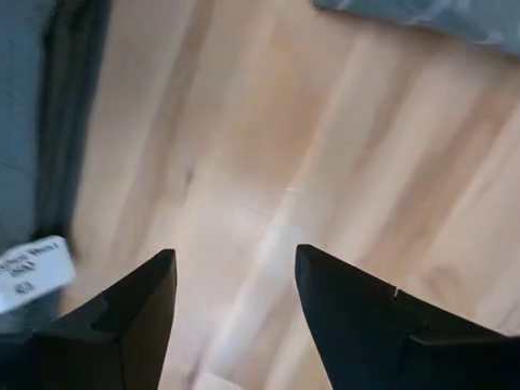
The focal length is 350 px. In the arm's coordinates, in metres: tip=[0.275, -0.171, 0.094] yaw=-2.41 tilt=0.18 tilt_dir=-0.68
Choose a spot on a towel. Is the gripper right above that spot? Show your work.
Towel: pixel (466, 15)
Spot straight below the gripper: (231, 201)
Offset right in the picture ≈ 0.121 m
Offset up in the picture ≈ 0.099 m
Picture right, in the arm's axes = (cos(yaw), sin(yaw)) = (cos(-2.41), sin(-2.41)) = (-0.744, -0.668)
Picture up, in the arm's axes = (-sin(yaw), cos(yaw)) = (0.668, -0.744)
Move = offset right × picture right + offset up × picture up = 0.121 × (-0.744, -0.668) + 0.099 × (0.668, -0.744) = (-0.024, -0.154) m
New position = tip + move = (0.275, -0.171) + (-0.024, -0.154) = (0.251, -0.325) m
Distance to move = √((-0.024)² + (-0.154)²) = 0.156 m
Lined up (within 0.02 m)? 0.156 ≥ 0.02, so no
